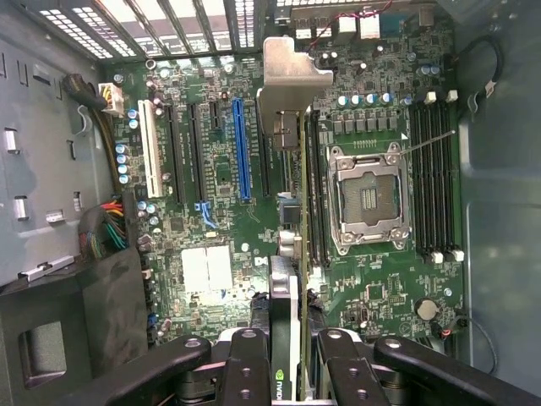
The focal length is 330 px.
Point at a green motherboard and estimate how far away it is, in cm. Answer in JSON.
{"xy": [209, 236], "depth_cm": 31.3}
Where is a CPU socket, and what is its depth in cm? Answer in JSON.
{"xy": [368, 209], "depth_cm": 31.5}
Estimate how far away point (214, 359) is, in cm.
9.8
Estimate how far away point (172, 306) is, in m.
0.318
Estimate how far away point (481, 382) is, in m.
0.081
